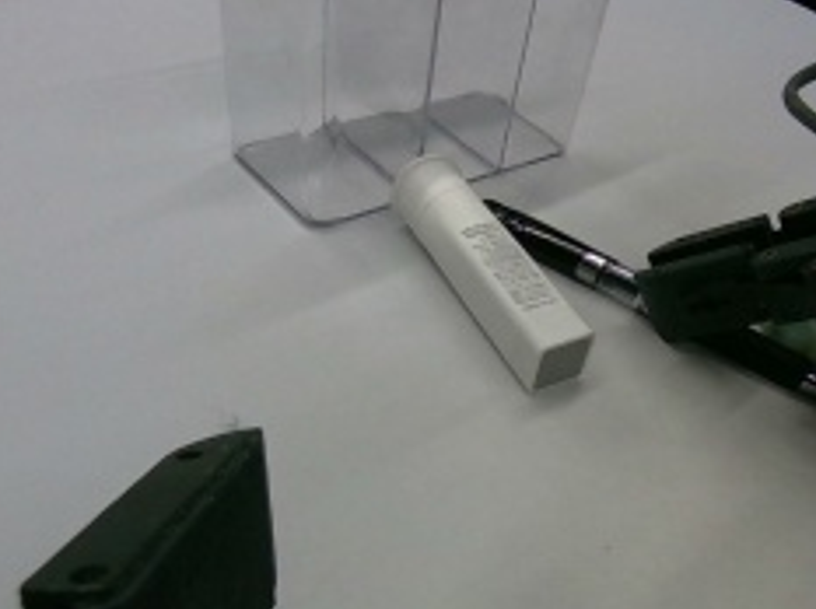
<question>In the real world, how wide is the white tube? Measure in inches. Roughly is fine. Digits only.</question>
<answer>1</answer>
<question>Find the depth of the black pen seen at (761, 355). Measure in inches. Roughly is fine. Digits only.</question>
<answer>9</answer>
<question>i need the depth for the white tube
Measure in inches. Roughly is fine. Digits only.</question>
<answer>8</answer>
